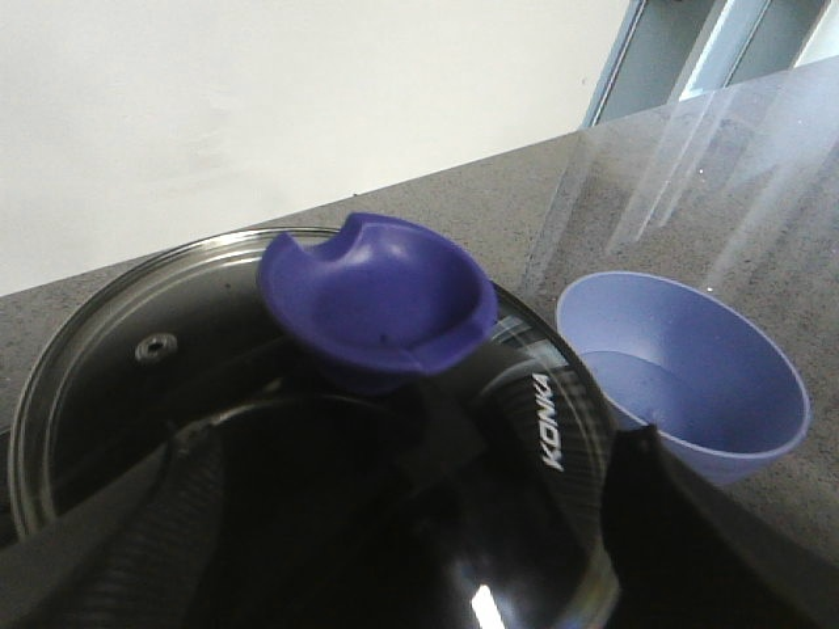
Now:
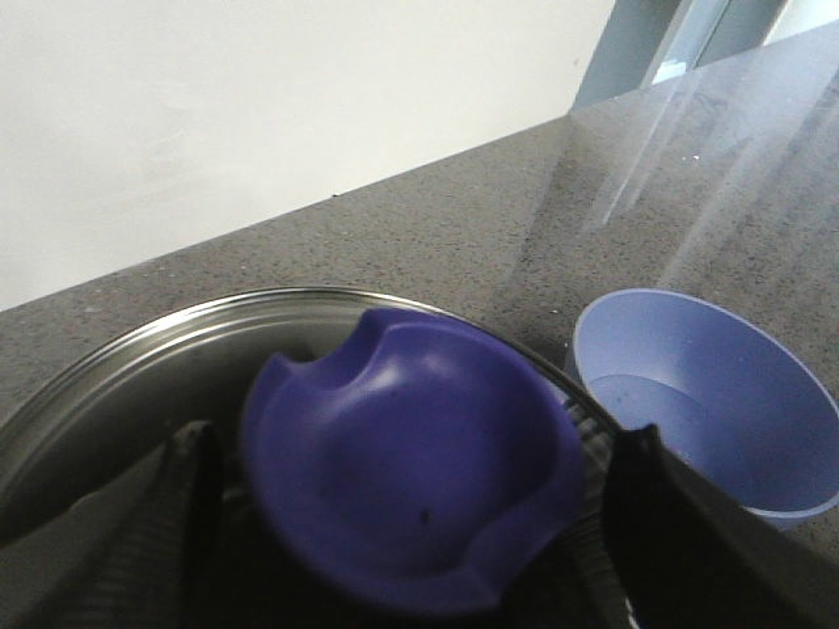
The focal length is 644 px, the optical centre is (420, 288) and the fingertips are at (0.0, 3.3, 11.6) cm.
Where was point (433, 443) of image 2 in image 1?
[393, 301]
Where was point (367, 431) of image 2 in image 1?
[346, 290]
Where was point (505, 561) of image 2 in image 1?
[432, 361]
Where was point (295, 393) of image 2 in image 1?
[297, 256]
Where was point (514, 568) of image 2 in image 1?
[438, 365]
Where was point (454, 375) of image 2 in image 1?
[413, 262]
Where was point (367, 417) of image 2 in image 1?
[347, 282]
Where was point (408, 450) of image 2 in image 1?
[374, 303]
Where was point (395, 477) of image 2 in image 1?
[363, 317]
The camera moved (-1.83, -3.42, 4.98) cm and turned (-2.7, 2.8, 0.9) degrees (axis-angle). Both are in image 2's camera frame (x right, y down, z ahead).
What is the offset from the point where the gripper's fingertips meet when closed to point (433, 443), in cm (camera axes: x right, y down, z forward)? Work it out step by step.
Match in image 1: (393, 301)
Lens distortion: small
Without the rotation = (393, 301) rotated by (2.7, -2.8, -0.9) degrees = (361, 271)
Disparity in y = 271 - 443 = -172 px
Pixels from centre = 271 - 288 = -17 px
Depth = (focal length · move down - pixels from centre · move ahead) / disparity = (644 · (-3.42) - (-17) · 4.98) / (-172) = (-2202.48 - (-84.66)) / (-172) = -2117.82 / (-172) = 12.3 cm
Right of the camera = (x - centre x) · depth / focal length = (433 - 420) · 12.3 / 644 = 0.2 cm
Down from the camera = (y - centre y) · depth / focal length = (443 - 288) · 12.3 / 644 = 3.0 cm
From the fingertips = (right, down, depth) - fingertips = (0.2, 3.0, 12.3) - (0.0, 3.3, 11.6) = (0.2, -0.3, 0.7) cm
Would the fingertips close on that exact spot? maybe
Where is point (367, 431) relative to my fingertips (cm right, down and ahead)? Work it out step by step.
Match in image 1: (346, 290)
Lens distortion: small
Without the rotation = (346, 290) rotated by (2.7, -2.8, -0.9) degrees = (314, 261)
Disparity in y = 261 - 431 = -170 px
Pixels from centre = 261 - 288 = -27 px
Depth = (focal length · move down - pixels from centre · move ahead) / disparity = (644 · (-3.42) - (-27) · 4.98) / (-170) = (-2202.48 - (-134.46)) / (-170) = -2068.02 / (-170) = 12.2 cm
Right of the camera = (x - centre x) · depth / focal length = (367 - 420) · 12.2 / 644 = -1.0 cm
Down from the camera = (y - centre y) · depth / focal length = (431 - 288) · 12.2 / 644 = 2.7 cm
From the fingertips = (right, down, depth) - fingertips = (-1.0, 2.7, 12.2) - (0.0, 3.3, 11.6) = (-1.0, -0.6, 0.6) cm
Would the fingertips close on that exact spot? maybe
